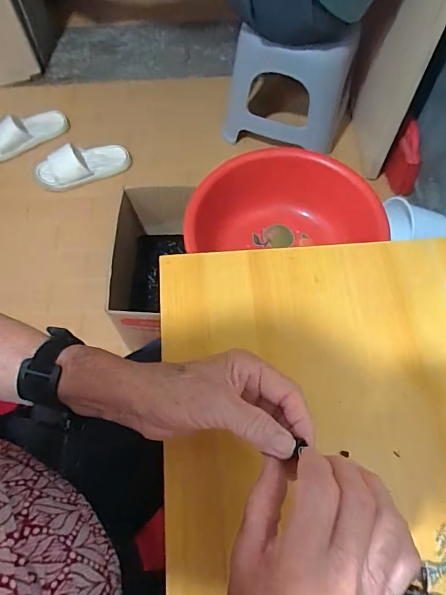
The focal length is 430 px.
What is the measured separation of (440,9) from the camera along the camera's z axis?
843 millimetres

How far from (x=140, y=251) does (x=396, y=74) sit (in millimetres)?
733

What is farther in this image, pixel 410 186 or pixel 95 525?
pixel 410 186

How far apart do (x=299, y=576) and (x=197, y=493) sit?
0.545ft

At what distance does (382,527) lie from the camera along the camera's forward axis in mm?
225

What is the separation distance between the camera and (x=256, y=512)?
258 mm

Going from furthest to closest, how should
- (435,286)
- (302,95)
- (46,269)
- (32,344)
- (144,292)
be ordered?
(302,95)
(46,269)
(144,292)
(435,286)
(32,344)

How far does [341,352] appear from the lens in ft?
1.348

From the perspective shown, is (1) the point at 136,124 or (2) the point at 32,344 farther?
(1) the point at 136,124

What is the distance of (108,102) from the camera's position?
126.5cm

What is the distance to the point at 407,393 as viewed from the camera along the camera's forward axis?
1.296 feet

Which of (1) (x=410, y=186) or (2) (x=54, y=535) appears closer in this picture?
(2) (x=54, y=535)

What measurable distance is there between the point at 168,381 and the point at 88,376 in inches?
2.56

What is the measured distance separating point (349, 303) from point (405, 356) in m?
0.073

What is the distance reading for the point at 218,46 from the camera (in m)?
1.296

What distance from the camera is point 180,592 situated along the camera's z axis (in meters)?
0.330

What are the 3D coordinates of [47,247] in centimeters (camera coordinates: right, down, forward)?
(-42.1, -11.9, 102.1)

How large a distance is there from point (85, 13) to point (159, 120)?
20.08 inches

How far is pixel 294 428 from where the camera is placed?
0.289 meters

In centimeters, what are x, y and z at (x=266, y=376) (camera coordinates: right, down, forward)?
(3.1, 5.7, 30.4)

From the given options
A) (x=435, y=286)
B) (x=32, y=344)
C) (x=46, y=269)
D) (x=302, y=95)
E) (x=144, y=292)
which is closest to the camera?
(x=32, y=344)

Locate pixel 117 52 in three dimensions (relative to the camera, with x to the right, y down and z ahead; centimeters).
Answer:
(-31.7, -73.5, 127.6)

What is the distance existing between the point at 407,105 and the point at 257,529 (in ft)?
3.493
